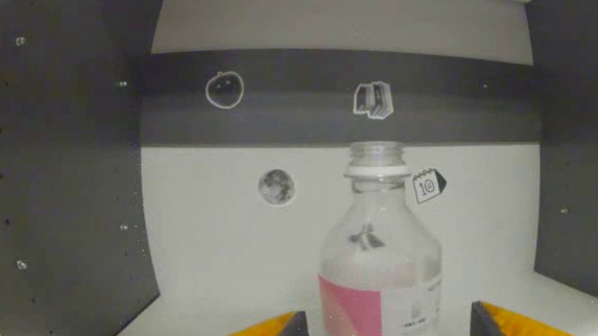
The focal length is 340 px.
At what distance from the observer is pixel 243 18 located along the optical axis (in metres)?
0.364

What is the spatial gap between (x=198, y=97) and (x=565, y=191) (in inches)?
18.63

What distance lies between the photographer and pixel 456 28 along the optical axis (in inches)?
14.43

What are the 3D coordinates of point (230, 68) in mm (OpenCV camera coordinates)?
(-84, -127, 366)

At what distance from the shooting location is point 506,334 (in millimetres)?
106

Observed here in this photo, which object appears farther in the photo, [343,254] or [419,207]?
[419,207]

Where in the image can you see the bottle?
[379, 306]

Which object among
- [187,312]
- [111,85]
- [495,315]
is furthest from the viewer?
[187,312]

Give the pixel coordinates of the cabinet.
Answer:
[45,181]

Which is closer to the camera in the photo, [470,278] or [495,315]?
[495,315]

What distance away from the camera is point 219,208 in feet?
1.222

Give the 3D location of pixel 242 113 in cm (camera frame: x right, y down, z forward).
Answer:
(-6.5, -6.8, 36.7)

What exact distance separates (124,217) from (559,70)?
56.7cm

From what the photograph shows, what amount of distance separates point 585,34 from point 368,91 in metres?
0.290

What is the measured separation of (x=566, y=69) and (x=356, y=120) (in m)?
0.289

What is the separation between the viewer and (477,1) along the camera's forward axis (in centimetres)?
36.5

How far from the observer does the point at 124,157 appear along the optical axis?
33.3cm

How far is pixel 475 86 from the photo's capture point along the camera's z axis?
36.9 centimetres

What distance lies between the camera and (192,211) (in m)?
0.373
